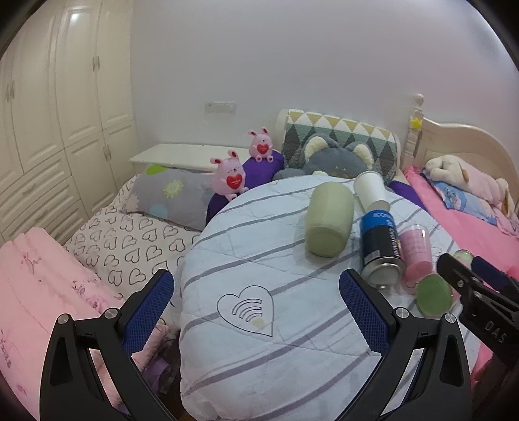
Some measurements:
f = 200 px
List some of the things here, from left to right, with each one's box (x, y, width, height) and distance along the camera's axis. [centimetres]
gray pillow: [121, 165, 93, 66], 96.9 cm
pink plush pig: [210, 150, 39, 51], 62.4 cm
pink plush pig: [248, 127, 25, 36], 90.0 cm
gray plush toy: [273, 134, 101, 46], 90.1 cm
light green jar: [305, 182, 49, 75], 25.3 cm
green round lid: [306, 227, 40, 30], 25.7 cm
white paper cup: [354, 171, 36, 42], 35.3 cm
pink plastic cup: [399, 224, 35, 65], 22.8 cm

